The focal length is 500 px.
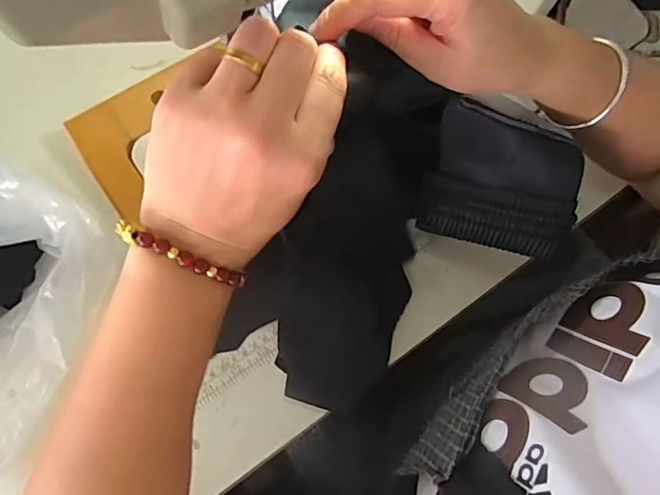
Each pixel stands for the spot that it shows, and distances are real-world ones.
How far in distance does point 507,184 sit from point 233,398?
0.878 feet

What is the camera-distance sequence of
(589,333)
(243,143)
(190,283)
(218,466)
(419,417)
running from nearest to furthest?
(243,143) → (190,283) → (589,333) → (218,466) → (419,417)

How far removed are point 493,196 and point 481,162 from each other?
2.6 cm

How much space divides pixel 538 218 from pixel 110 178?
13.99 inches

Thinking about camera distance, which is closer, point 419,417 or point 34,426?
point 34,426

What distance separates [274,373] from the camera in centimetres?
40.6

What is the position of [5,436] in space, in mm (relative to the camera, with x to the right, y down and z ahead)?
(-219, 128, 354)

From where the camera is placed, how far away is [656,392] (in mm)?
219

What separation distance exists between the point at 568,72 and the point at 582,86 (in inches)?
0.97

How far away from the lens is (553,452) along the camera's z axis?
229 mm

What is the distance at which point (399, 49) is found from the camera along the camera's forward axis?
0.905 ft

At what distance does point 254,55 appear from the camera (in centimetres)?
21.6

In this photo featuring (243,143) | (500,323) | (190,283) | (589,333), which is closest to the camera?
(243,143)

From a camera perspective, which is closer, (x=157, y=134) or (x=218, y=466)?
(x=157, y=134)

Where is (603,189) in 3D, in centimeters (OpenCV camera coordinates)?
(25.2, -5.4, 43.9)

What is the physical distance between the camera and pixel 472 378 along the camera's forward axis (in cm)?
31.6

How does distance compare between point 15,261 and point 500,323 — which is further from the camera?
point 500,323

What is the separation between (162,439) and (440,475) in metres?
0.148

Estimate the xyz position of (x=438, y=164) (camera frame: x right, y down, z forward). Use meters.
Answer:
(0.078, -0.060, 0.350)

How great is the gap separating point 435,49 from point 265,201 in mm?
128

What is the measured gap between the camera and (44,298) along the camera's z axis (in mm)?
358

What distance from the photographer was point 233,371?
0.411 metres

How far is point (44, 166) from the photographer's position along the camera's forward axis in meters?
0.477
